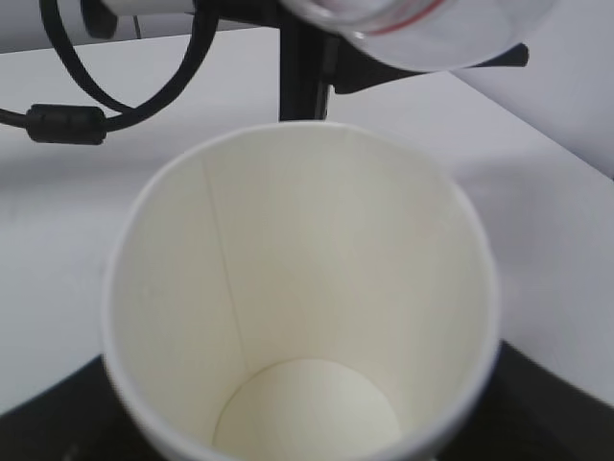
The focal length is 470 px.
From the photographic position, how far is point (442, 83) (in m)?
0.52

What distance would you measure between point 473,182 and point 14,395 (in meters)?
0.33

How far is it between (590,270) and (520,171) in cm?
11.2

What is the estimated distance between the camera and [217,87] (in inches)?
20.23

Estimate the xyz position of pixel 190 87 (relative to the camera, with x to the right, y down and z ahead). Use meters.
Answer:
(-0.129, -0.137, 0.514)

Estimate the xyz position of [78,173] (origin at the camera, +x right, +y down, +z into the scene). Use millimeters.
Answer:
(-186, -32, 381)

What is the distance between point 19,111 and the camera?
0.47 meters

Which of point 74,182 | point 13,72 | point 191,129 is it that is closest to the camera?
point 74,182

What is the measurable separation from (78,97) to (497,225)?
0.42m

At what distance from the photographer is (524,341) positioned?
0.25 meters

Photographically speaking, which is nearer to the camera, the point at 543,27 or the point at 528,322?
the point at 528,322

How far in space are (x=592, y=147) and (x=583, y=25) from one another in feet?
0.32

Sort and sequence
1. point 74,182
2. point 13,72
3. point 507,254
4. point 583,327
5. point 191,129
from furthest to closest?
point 13,72 → point 191,129 → point 74,182 → point 507,254 → point 583,327

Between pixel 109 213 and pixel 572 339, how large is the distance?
30.4 centimetres

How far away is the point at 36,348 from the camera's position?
0.820 ft

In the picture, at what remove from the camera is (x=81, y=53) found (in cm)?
59.5

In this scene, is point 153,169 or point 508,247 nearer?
point 508,247

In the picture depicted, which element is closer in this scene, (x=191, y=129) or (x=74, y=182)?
(x=74, y=182)

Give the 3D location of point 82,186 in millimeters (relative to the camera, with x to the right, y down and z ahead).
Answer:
(-175, -21, 367)

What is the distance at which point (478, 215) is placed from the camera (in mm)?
338

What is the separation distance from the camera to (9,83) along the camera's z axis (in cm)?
52.0

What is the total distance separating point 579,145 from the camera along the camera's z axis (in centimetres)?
40.8

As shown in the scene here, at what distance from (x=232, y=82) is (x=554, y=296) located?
15.33 inches
